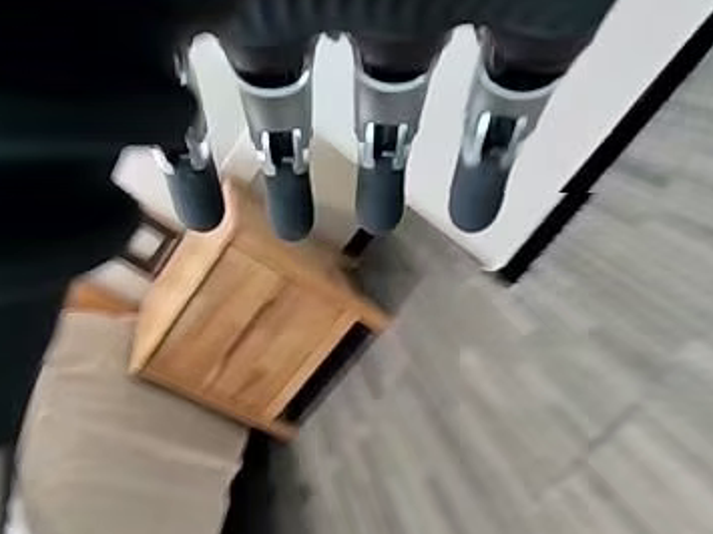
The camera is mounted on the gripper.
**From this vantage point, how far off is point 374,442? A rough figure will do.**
approximately 1.2 m

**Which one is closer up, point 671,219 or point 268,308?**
point 671,219

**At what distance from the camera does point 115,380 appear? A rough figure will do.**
approximately 1.2 m

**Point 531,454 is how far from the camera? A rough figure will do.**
approximately 0.9 m

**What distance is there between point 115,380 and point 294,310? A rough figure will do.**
approximately 0.4 m

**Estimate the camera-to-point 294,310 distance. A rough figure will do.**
approximately 1.3 m

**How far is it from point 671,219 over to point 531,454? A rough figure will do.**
approximately 0.4 m

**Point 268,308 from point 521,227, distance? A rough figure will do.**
approximately 0.5 m

